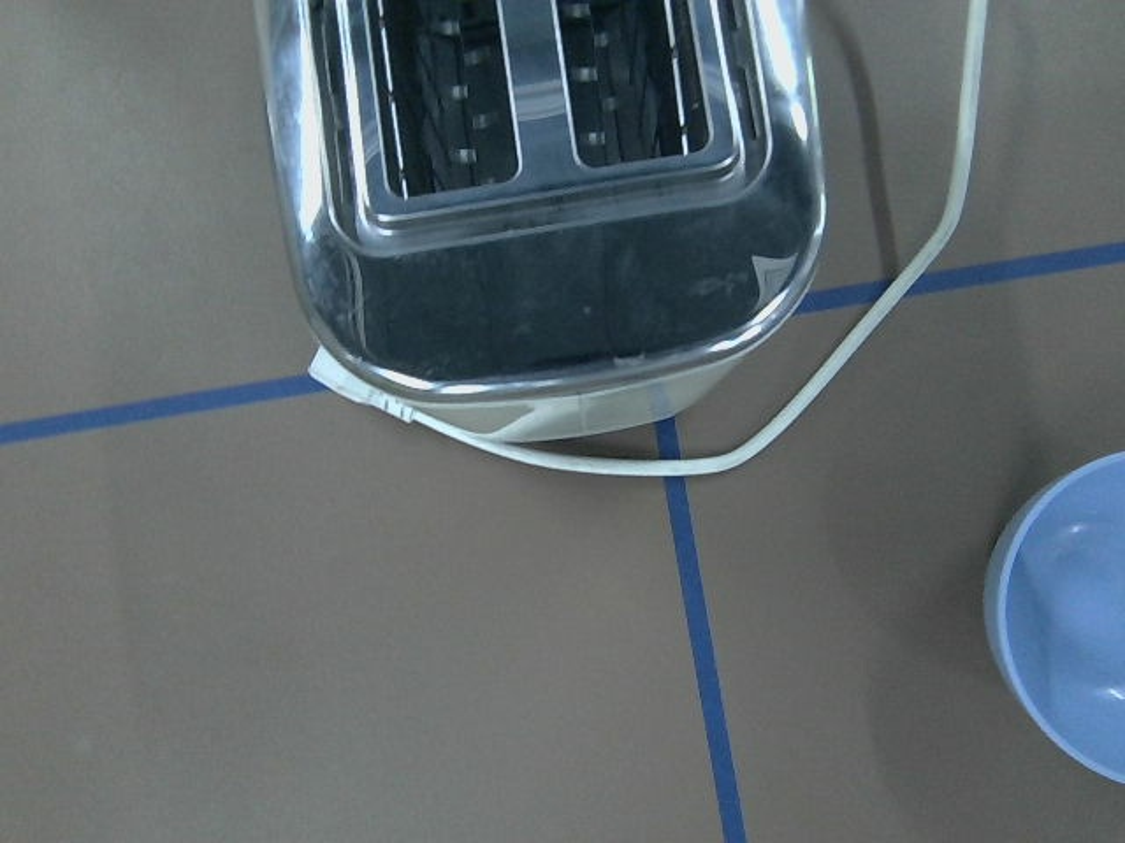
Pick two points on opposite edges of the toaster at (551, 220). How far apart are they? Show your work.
Physical size ≈ 15.1 cm
Edges: (283, 220), (823, 220)
Size in pixels = 823 - 283 = 540 px
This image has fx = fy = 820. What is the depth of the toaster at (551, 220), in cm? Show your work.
Distance = focal length * physical size / size in pixels = 820 * 15.1 / 540 = 22.9 cm
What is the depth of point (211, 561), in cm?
40.9
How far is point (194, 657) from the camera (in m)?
0.405
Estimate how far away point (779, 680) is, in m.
0.389
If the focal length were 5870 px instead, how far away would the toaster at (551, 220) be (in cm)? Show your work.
Distance = focal length * physical size / size in pixels = 5870 * 15.1 / 540 = 164.1 cm
